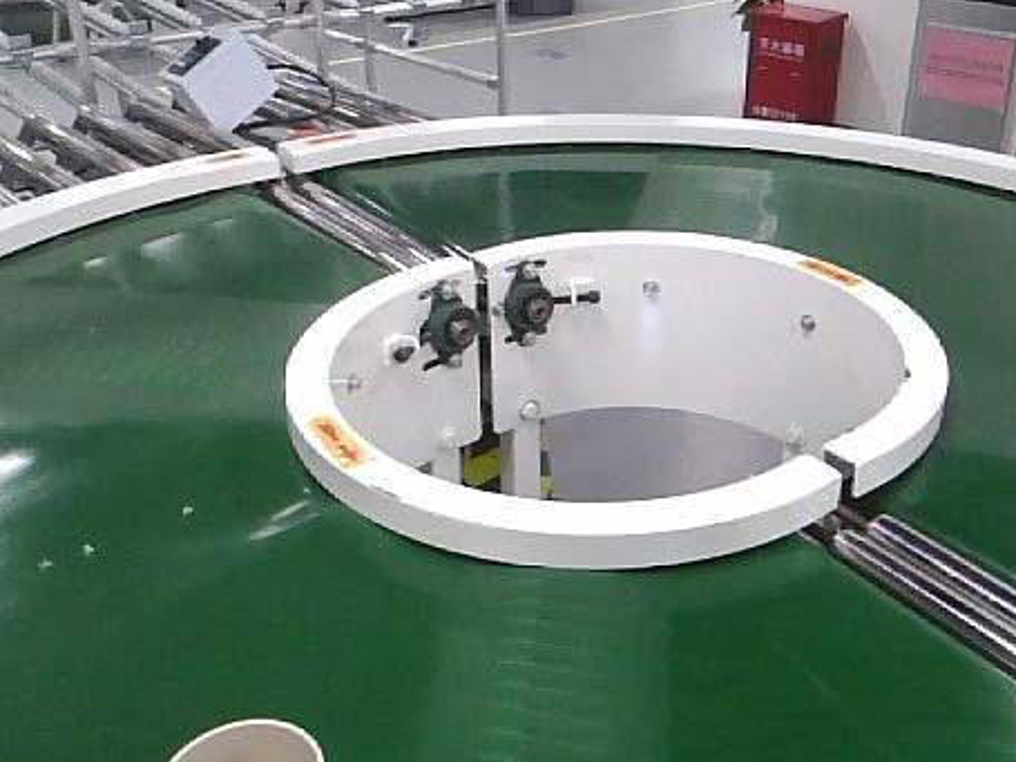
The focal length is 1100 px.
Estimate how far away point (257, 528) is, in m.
0.881
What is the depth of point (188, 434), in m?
1.002
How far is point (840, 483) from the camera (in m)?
0.875
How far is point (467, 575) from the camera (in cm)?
82.5
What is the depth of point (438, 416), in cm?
128.9
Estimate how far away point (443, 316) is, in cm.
122.0
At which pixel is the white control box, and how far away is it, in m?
(228, 79), 2.047 m
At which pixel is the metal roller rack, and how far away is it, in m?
(72, 1), 2.232 m
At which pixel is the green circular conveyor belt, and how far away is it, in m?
(94, 532), 0.881 m
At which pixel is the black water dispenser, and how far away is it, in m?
(976, 99), 3.320 m
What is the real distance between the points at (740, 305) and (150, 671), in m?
0.798
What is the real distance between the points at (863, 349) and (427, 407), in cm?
49.3
